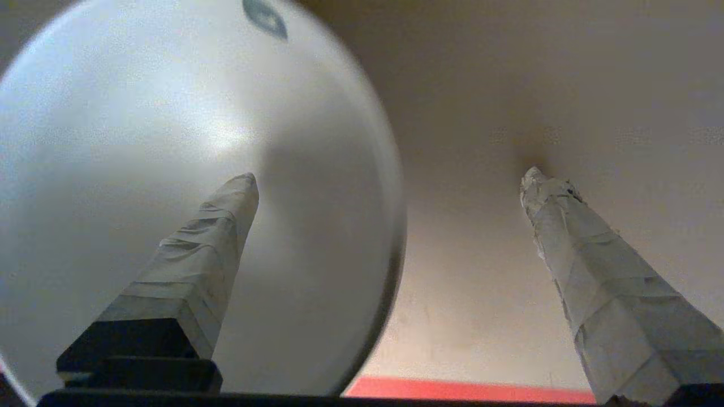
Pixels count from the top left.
distance camera to pixel (461, 207) = 14.6 centimetres
pixel (463, 230) camera distance = 14.6 centimetres
pixel (446, 236) to pixel (463, 230) straight line = 0.7 centimetres
pixel (446, 236) depth value = 14.8 centimetres
